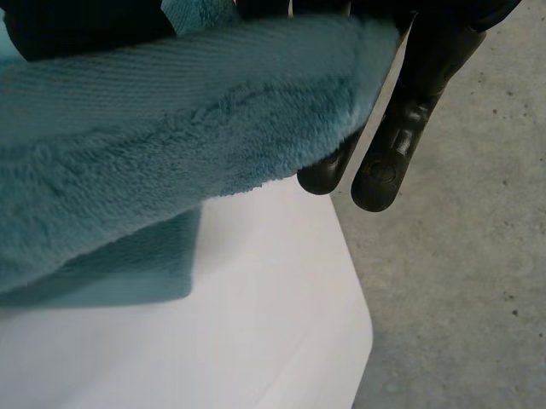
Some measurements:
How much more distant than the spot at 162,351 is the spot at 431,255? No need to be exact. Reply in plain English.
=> About 32 cm.
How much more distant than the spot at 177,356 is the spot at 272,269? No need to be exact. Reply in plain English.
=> About 13 cm.
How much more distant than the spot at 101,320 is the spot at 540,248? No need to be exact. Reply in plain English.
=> About 28 cm.
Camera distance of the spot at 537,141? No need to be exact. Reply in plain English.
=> The depth is 44 cm.
